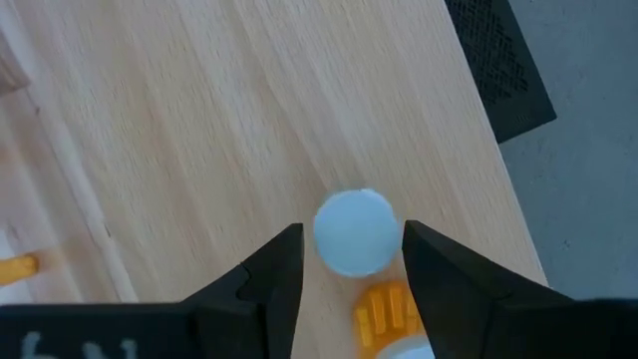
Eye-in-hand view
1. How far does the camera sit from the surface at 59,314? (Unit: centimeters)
That's 3.5 centimeters.
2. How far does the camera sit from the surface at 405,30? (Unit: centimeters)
That's 15.5 centimeters.
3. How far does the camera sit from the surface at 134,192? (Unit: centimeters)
That's 15.8 centimeters.
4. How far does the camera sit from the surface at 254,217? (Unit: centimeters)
That's 15.8 centimeters.
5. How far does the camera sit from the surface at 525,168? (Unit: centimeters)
That's 112.7 centimeters.
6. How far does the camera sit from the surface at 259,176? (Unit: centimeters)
That's 15.7 centimeters.
